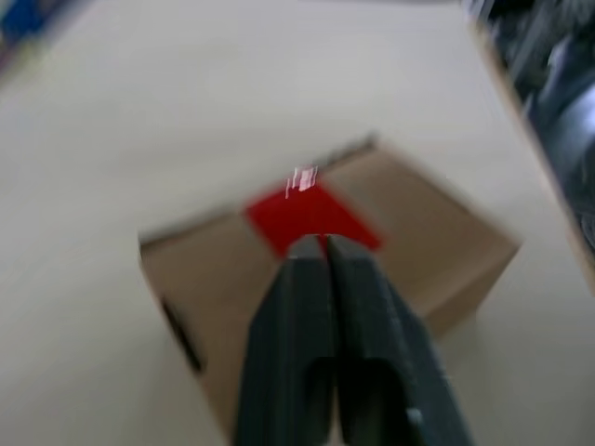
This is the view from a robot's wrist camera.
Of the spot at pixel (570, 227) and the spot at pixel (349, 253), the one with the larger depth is the spot at pixel (570, 227).
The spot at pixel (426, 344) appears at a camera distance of 6.2 centimetres.
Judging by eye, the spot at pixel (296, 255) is 7.7 centimetres from the camera.
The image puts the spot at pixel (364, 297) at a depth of 6.5 centimetres.
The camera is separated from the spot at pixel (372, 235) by 13.0 centimetres.
